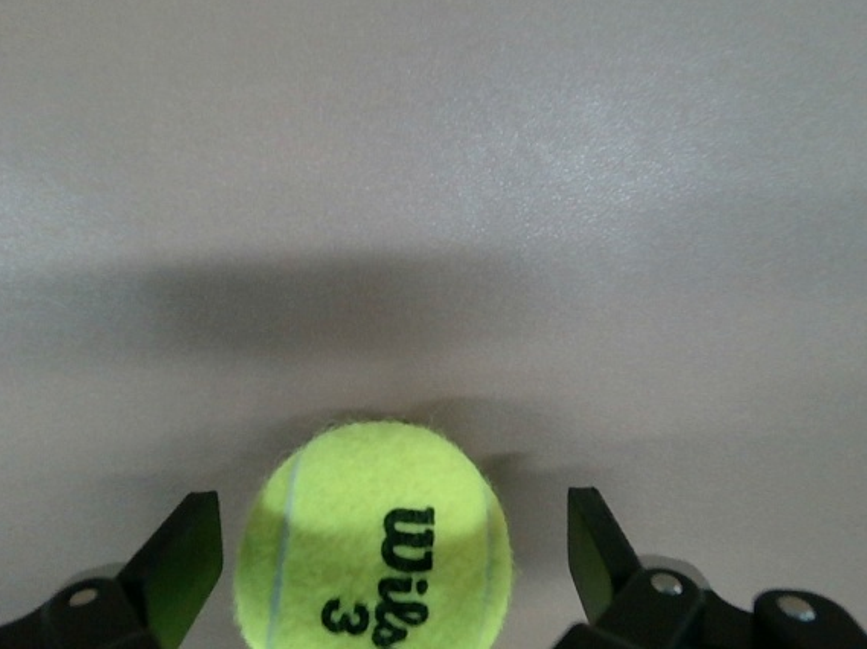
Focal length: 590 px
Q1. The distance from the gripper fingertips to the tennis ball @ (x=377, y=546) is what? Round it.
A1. 4 cm.

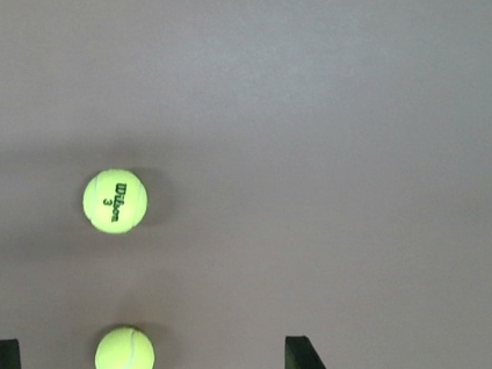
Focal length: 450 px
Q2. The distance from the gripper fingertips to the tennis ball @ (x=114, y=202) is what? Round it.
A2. 30 cm.

